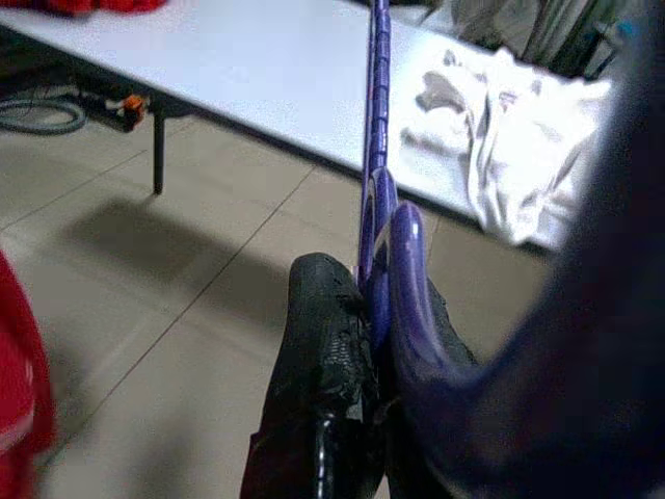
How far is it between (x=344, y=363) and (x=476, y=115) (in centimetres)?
43.3

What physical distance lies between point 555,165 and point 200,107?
33.3 cm

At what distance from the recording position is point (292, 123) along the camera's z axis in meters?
0.397

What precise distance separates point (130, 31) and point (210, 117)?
0.191m

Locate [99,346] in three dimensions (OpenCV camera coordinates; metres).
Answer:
(-0.511, 0.221, 0.937)

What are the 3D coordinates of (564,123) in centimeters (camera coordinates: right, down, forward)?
(23.7, -12.5, 42.1)

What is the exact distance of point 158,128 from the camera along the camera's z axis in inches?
47.04

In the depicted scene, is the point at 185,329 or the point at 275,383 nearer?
the point at 275,383

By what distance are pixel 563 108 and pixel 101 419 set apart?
0.936 m

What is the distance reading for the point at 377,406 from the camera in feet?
0.213

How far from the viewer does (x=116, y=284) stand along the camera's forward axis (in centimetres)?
106.1

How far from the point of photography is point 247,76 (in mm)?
457

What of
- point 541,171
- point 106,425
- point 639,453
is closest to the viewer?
point 639,453

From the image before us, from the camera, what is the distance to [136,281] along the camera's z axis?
1081 millimetres

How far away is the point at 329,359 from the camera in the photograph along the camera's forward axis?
0.062 m

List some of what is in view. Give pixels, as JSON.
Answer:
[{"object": "hanger", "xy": [377, 156]}]

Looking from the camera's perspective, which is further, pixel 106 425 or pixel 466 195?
pixel 106 425

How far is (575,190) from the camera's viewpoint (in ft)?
1.250
